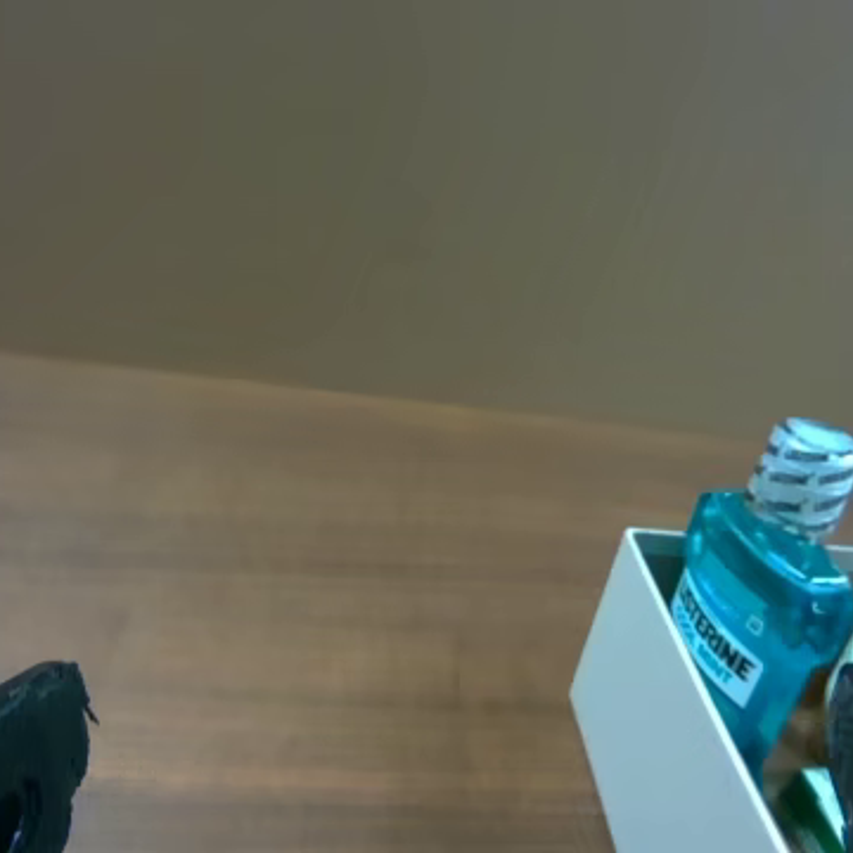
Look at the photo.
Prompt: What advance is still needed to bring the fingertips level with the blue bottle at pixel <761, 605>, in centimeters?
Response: 14.5 cm.

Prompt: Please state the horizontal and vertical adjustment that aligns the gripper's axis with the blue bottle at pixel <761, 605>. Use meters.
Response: Right 0.106 m / down 0.103 m.

